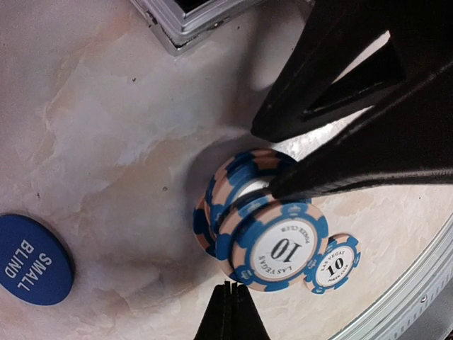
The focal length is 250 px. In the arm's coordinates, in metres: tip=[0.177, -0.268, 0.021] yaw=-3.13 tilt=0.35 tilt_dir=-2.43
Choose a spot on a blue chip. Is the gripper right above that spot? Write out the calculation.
Blue chip: pixel (340, 258)
Where the gripper would land: (220, 272)
Offset right in the picture ≈ 0.069 m
Offset up in the picture ≈ -0.009 m (measured parallel to the ground, though from here the point appears above the landing spot)
Picture right, in the arm's axes = (cos(yaw), sin(yaw)) = (cos(-3.13), sin(-3.13)) = (-1.000, -0.012)
Picture up, in the arm's axes = (-sin(yaw), cos(yaw)) = (0.012, -1.000)
Move = offset right * picture right + offset up * picture up = 0.069 * (-1.000, -0.012) + (-0.009) * (0.012, -1.000) = (-0.069, 0.008) m
Goal = tip + move = (0.177, -0.268) + (-0.069, 0.008) = (0.108, -0.260) m
Distance to move = sqrt((-0.069)^2 + 0.008^2) = 0.069 m
Lined up (within 0.02 m)? 0.069 >= 0.02, so no
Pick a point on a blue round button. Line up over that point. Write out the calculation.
Blue round button: pixel (37, 270)
Where the gripper would land: (220, 272)
Offset right in the picture ≈ -0.086 m
Offset up in the picture ≈ 0.010 m
Picture right, in the arm's axes = (cos(yaw), sin(yaw)) = (cos(-3.13), sin(-3.13)) = (-1.000, -0.012)
Picture up, in the arm's axes = (-sin(yaw), cos(yaw)) = (0.012, -1.000)
Move = offset right * picture right + offset up * picture up = -0.086 * (-1.000, -0.012) + 0.010 * (0.012, -1.000) = (0.086, -0.009) m
Goal = tip + move = (0.177, -0.268) + (0.086, -0.009) = (0.263, -0.277) m
Distance to move = sqrt(0.086^2 + (-0.009)^2) = 0.086 m
Lined up already (within 0.02 m)? 0.086 >= 0.02, so no
